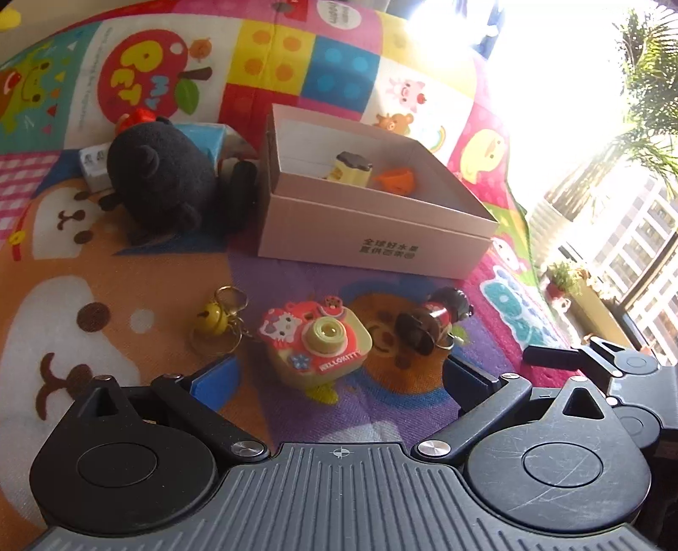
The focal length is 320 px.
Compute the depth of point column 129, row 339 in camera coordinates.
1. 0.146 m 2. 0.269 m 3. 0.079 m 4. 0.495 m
1. 0.146 m
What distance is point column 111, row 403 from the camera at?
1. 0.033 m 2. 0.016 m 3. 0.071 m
3. 0.071 m
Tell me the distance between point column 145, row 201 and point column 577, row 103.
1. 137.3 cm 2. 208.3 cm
2. 208.3 cm
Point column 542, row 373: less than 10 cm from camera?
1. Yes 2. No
2. No
